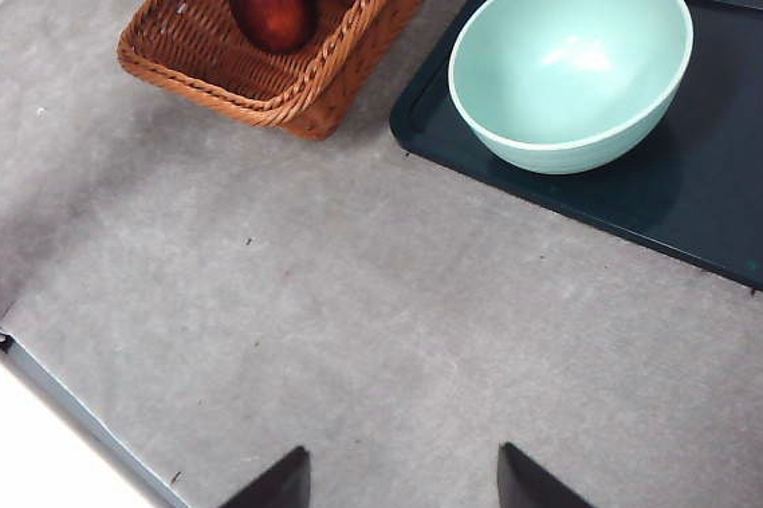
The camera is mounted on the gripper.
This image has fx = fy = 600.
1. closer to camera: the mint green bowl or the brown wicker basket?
mint green bowl
